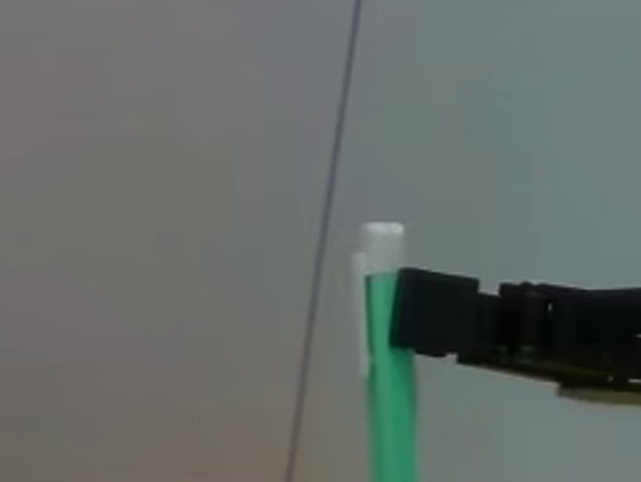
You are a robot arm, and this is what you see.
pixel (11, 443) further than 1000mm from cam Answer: Nope.
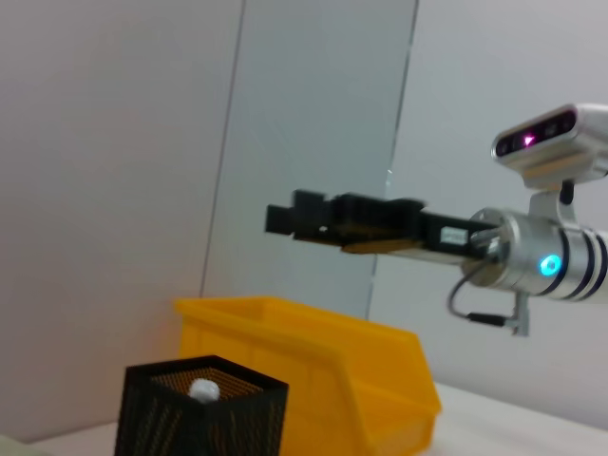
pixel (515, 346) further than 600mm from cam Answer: Yep.
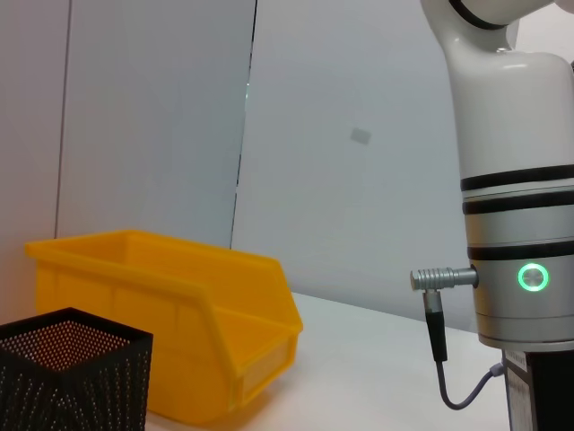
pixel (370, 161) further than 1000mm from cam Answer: Nope.
